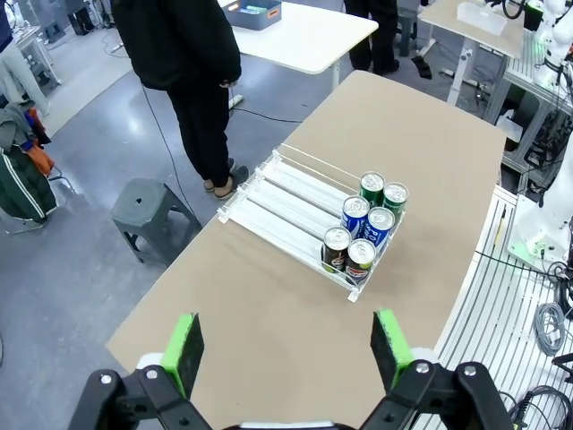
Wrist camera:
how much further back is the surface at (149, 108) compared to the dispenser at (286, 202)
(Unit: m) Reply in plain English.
Something like 1.668m.
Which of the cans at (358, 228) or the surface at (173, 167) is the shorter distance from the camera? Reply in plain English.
Going with the cans at (358, 228).
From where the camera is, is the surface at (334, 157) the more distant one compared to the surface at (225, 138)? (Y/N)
N.
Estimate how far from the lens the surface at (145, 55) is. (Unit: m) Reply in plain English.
About 1.046m.
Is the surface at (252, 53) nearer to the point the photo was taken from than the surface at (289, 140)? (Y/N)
N.
